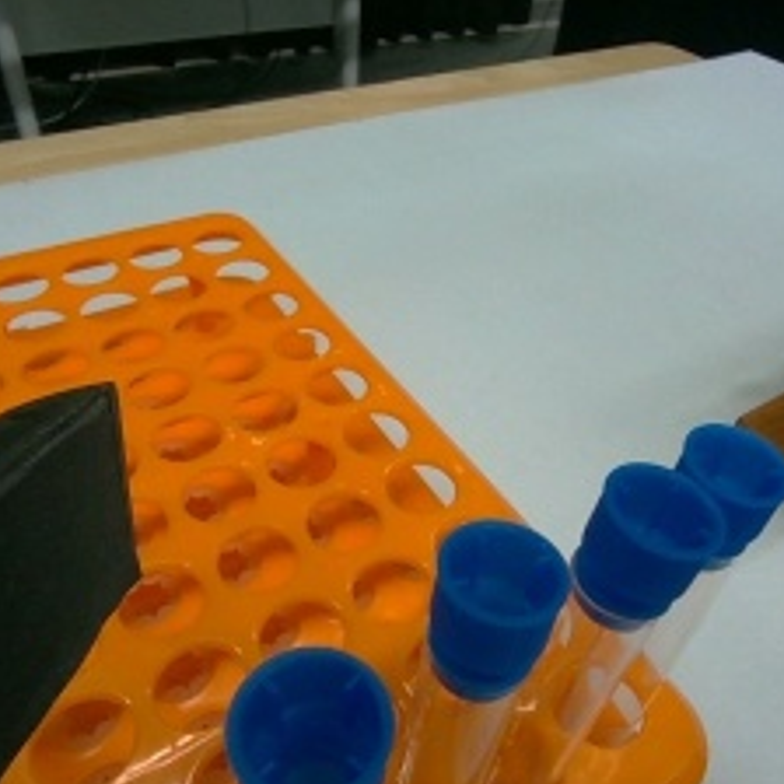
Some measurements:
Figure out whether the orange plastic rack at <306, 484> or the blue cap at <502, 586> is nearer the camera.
The blue cap
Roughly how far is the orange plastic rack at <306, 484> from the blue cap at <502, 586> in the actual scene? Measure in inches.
4.7 inches
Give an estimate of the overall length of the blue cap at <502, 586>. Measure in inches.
0.9 inches
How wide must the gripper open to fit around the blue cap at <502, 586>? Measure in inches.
0.6 inches
